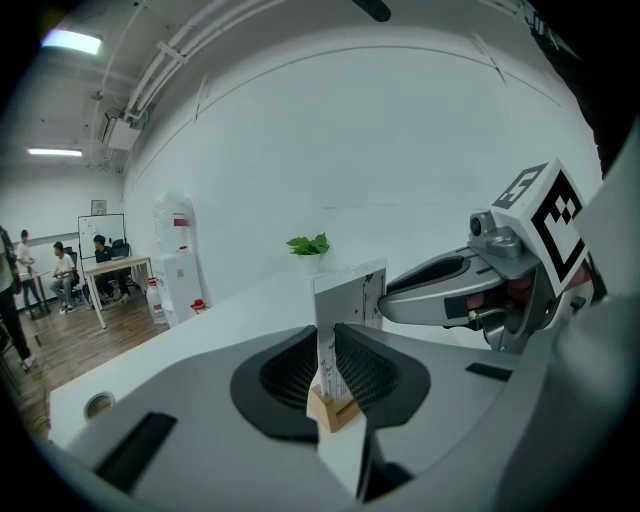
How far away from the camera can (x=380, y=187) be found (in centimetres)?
60.5

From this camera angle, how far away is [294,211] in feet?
2.36

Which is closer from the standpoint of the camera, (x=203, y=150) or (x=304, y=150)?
(x=304, y=150)

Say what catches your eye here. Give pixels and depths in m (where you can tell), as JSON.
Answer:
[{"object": "white card", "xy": [351, 299], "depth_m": 0.123}, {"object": "small wooden holder", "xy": [335, 407]}]

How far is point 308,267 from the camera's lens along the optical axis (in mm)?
666

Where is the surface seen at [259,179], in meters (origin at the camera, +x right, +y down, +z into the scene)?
(-0.336, -0.406, 0.738)

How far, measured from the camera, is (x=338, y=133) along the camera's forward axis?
0.60m

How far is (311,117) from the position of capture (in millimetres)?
614

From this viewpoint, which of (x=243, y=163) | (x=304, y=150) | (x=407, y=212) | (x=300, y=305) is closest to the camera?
(x=300, y=305)

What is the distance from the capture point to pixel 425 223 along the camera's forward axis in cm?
58.0

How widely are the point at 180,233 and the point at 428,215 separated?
1523mm

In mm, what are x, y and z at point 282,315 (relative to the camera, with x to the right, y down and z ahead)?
(-95, 150, 349)

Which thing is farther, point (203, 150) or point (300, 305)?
point (203, 150)

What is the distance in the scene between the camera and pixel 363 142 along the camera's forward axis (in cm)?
58.4

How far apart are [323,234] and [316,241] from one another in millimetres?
55

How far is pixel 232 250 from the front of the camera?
85.9cm

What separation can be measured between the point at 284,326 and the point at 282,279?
0.33 meters

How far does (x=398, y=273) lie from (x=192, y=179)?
1.51m
